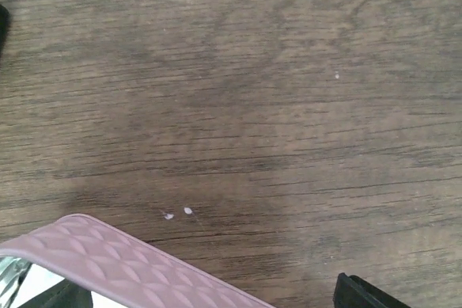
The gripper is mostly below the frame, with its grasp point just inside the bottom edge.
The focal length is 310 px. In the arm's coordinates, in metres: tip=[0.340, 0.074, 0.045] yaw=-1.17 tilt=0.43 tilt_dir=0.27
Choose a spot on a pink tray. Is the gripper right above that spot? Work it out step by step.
Pink tray: pixel (115, 265)
Going straight down, the gripper lands at: (210, 284)
Gap right in the image ≈ -0.029 m
Gap up in the image ≈ 0.010 m
Image right, in the arm's axes = (cos(yaw), sin(yaw)) = (cos(-1.17), sin(-1.17)) = (0.390, -0.921)
Image up, in the arm's axes = (-sin(yaw), cos(yaw)) = (0.921, 0.390)
Move = gap right × image right + gap up × image up = -0.029 × (0.390, -0.921) + 0.010 × (0.921, 0.390) = (-0.002, 0.031) m
Goal = tip + move = (0.340, 0.074) + (-0.002, 0.031) = (0.338, 0.105) m
Distance to move = √((-0.002)² + 0.031²) = 0.031 m
Lined up (within 0.02 m)? 0.031 ≥ 0.02, so no
